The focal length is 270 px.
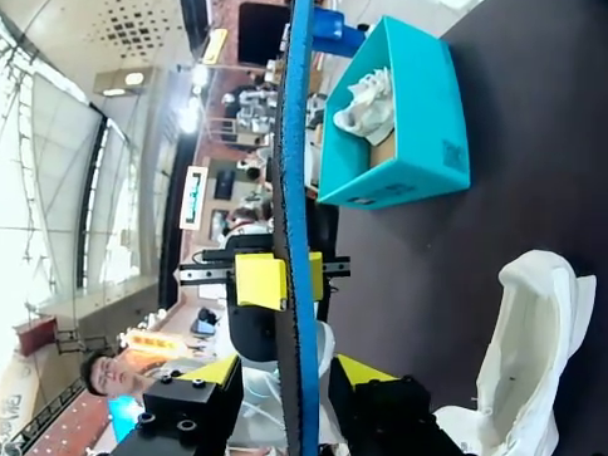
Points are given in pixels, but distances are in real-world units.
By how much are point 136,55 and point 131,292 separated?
6122 millimetres

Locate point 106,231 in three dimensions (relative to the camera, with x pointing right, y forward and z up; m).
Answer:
(-4.815, 5.169, 0.060)

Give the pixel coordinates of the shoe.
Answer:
(521,353)

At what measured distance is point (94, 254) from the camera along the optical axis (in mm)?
4796

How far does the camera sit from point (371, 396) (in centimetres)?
7.3

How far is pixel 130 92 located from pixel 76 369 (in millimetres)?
6397

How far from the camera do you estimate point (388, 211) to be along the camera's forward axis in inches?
23.13

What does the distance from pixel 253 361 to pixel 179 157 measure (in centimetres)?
729.8

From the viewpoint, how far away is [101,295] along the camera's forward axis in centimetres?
484.0

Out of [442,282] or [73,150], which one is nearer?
[442,282]

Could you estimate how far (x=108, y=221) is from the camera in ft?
17.184

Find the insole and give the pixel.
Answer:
[298,202]

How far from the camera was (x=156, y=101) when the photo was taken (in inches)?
209.23

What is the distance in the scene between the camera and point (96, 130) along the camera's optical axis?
14.892ft

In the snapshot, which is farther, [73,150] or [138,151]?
[138,151]

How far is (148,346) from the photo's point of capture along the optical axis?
4.173 meters

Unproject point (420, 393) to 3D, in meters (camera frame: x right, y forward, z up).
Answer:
(0.041, 0.071, -0.055)

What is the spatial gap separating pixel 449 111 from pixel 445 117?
1.9 centimetres

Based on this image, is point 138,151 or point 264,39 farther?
point 138,151
